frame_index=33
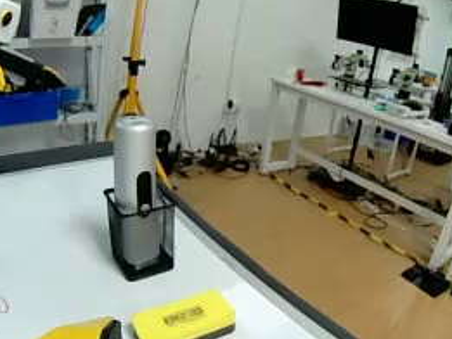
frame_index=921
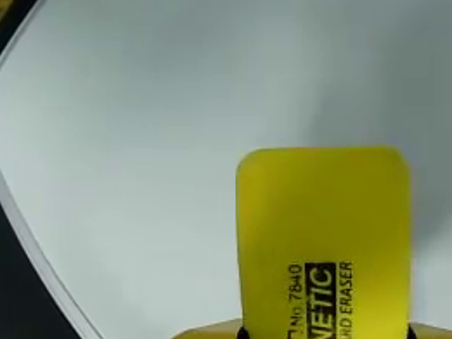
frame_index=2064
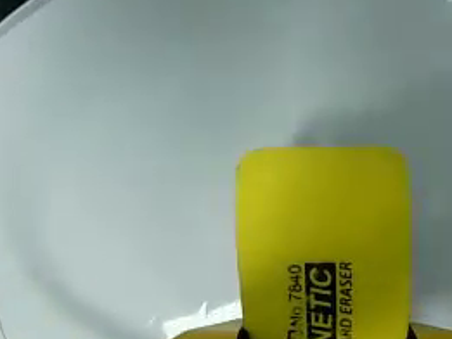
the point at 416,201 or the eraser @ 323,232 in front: The eraser @ 323,232.
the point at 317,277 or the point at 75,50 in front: The point at 317,277.
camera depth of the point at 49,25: 0.2 meters.
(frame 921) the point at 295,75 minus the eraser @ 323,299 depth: 0.1 meters.
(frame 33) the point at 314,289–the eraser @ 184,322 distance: 1.4 meters.
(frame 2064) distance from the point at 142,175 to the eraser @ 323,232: 0.1 meters.
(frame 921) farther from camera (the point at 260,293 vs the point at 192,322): The point at 192,322.
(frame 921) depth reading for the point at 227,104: 0.2 meters.
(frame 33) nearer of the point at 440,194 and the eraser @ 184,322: The eraser @ 184,322.
